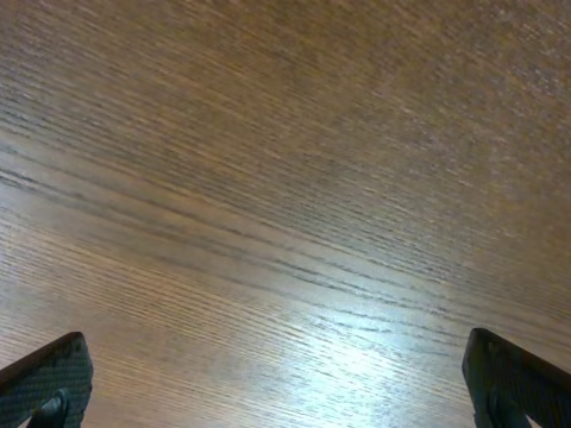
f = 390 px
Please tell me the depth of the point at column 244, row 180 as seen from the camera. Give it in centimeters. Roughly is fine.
14 cm.
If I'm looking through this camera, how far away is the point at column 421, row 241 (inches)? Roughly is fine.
6 in.
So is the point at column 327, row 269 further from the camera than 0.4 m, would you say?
No.
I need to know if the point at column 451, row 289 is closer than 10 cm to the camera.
No.
